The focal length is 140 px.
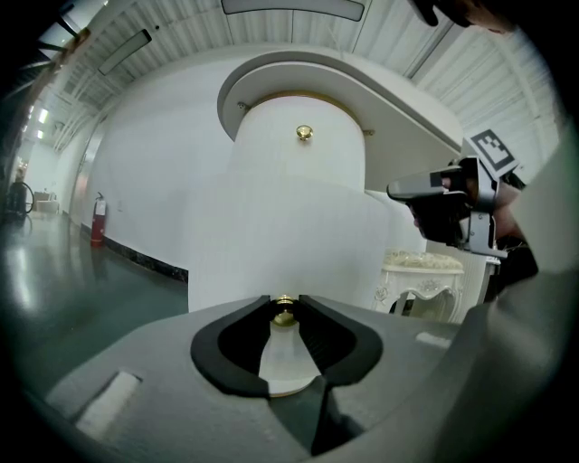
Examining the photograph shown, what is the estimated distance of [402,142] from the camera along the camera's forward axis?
27.8 centimetres

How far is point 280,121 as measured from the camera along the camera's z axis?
0.688 feet

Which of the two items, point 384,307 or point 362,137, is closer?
point 384,307

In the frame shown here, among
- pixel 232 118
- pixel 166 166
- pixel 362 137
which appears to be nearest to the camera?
pixel 362 137

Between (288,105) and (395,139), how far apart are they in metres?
0.308

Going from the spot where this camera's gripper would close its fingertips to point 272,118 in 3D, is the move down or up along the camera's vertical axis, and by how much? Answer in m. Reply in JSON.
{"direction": "up", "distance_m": 0.265}

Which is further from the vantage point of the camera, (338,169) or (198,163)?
(198,163)

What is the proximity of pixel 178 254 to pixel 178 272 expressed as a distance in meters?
0.115

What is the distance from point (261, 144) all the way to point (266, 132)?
26 millimetres

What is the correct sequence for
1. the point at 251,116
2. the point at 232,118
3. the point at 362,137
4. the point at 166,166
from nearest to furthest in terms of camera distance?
the point at 251,116 → the point at 362,137 → the point at 232,118 → the point at 166,166

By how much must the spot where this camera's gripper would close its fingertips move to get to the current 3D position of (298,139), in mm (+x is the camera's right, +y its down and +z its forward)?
(11, -206, 95)

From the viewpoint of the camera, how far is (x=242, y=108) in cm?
27.4

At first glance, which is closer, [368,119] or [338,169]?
[338,169]

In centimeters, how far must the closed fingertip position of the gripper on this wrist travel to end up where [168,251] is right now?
97.2

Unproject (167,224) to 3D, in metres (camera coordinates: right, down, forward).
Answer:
(-0.768, -0.034, 0.708)

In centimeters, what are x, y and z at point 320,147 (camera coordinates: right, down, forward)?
(5.6, -14.2, 21.1)

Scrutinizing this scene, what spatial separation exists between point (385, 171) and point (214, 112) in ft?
3.749

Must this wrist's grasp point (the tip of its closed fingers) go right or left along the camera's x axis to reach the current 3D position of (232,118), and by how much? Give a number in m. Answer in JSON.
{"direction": "left", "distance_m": 0.165}

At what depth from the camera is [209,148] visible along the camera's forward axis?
729 mm

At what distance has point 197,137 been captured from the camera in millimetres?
729

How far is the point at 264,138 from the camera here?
0.700 ft

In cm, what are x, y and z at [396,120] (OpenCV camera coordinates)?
(25.9, -26.2, 22.1)

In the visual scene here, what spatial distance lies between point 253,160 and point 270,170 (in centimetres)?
4.0

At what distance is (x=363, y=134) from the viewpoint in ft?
0.961

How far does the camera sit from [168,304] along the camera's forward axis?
483mm

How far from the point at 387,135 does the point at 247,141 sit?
0.362 meters

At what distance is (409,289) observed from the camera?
23.5 centimetres
